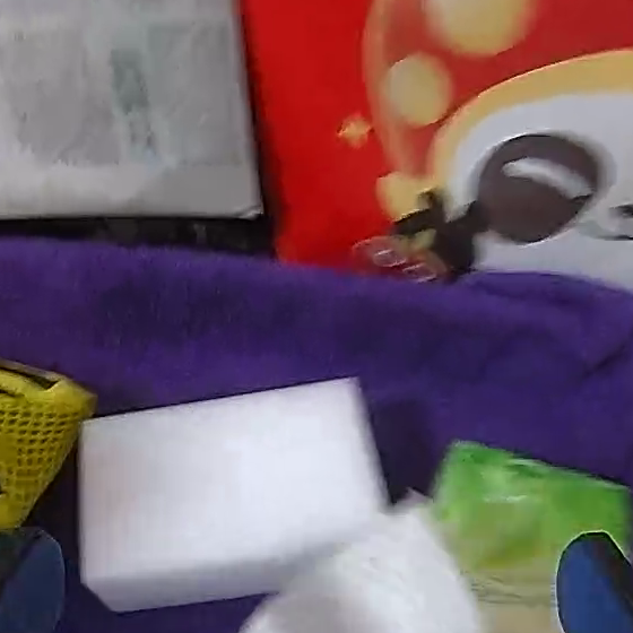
<question>If an outpainting tool extended the scene outward past the green packet at (525, 509), away from the white sponge, which border would grow, left or right?</question>
<answer>right</answer>
<question>To place a cup beside the green packet at (525, 509) on the side away from the white sponge, should it go left or right of the green packet at (525, 509) in the image?</question>
<answer>right</answer>
